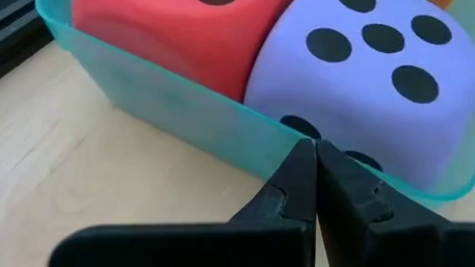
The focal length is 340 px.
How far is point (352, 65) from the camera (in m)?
0.114
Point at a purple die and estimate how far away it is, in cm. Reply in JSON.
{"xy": [366, 77], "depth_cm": 11.2}
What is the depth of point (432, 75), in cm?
11.4
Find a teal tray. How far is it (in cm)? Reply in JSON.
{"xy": [222, 127], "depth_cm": 14.0}
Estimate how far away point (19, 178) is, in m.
0.158
